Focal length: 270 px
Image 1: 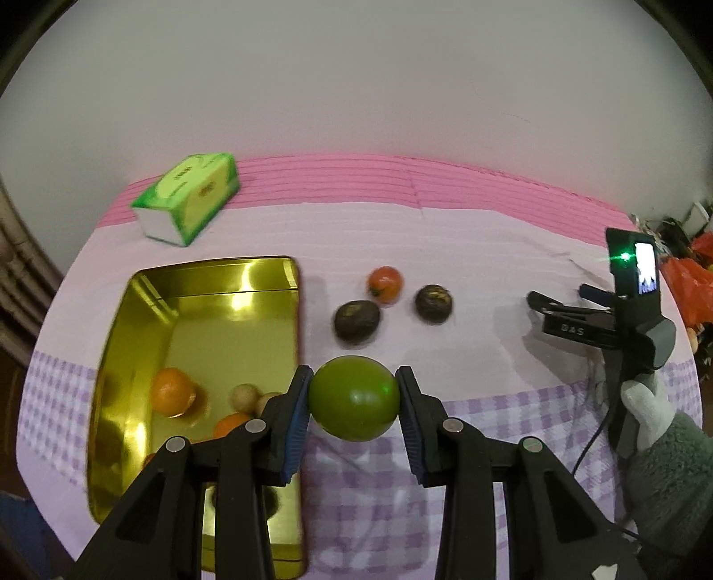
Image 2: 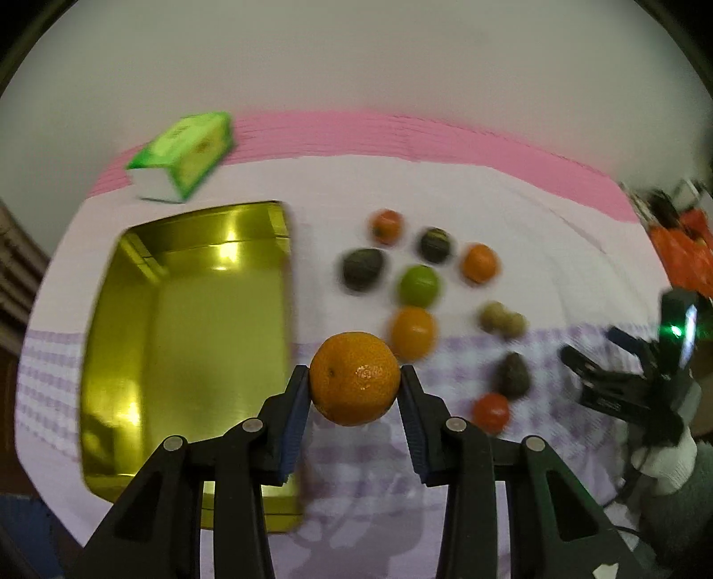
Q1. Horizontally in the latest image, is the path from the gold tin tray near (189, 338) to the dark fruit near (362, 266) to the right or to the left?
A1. right

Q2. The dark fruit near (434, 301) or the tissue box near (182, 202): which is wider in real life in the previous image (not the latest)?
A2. the tissue box

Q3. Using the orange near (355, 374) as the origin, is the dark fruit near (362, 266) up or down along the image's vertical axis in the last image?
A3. up

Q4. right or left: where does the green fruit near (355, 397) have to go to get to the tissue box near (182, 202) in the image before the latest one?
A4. left

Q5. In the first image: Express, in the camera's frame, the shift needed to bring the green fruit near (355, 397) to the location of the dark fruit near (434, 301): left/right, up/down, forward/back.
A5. right by 0.070 m / up by 0.035 m / forward by 0.141 m

